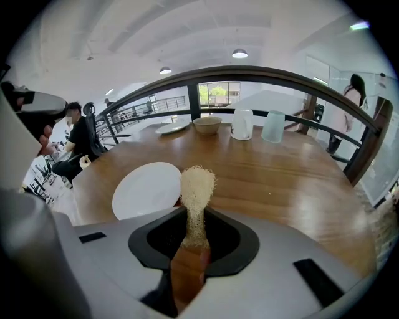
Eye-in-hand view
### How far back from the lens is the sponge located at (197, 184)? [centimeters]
10.7 cm

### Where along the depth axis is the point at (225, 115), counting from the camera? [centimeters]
51.3 cm

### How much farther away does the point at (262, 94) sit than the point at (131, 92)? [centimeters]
69.2 cm

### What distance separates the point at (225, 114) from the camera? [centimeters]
50.8 cm

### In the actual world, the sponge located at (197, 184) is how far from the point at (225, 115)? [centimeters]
52.2 cm

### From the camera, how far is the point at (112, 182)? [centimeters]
19.6 cm

